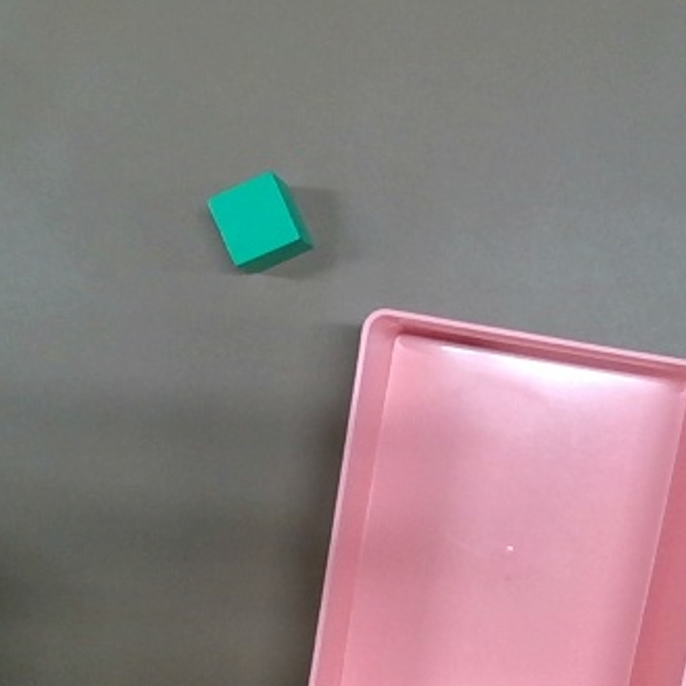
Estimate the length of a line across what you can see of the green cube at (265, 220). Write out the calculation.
Real size: about 5.3 cm
Edges: (223, 240), (295, 207)
Size in pixels = sqrt((295 - 223)^2 + (240 - 207)^2) = 79 px
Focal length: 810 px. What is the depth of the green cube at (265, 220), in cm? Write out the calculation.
Depth = focal length * real size / size in pixels = 810 * 5.3 / 79 = 54.3 cm
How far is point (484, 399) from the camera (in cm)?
59.6
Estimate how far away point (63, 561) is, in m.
0.624
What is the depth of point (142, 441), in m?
0.610
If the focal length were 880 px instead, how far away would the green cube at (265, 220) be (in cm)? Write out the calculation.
Depth = focal length * real size / size in pixels = 880 * 5.3 / 79 = 59.0 cm
